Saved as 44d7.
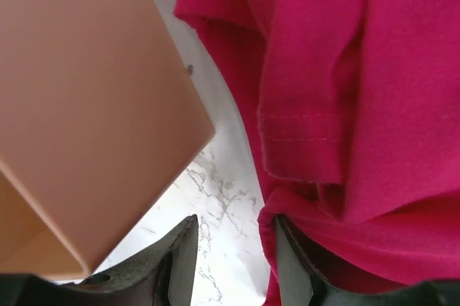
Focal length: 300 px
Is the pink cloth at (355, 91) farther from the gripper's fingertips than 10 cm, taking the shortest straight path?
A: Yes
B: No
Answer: B: No
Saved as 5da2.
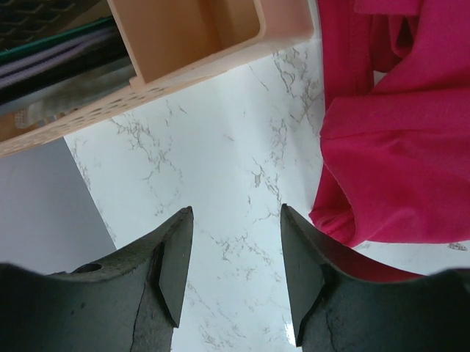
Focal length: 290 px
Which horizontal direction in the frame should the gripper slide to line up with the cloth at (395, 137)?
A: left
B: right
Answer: B: right
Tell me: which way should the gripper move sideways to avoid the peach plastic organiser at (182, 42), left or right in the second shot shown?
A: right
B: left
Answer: A: right
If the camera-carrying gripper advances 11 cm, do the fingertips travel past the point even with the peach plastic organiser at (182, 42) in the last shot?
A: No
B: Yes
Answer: B: Yes
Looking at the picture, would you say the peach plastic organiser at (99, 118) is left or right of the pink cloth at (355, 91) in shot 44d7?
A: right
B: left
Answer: B: left
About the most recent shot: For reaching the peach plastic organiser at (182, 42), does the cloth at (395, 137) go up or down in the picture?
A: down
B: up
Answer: B: up
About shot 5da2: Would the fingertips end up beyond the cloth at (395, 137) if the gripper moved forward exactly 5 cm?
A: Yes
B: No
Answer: A: Yes
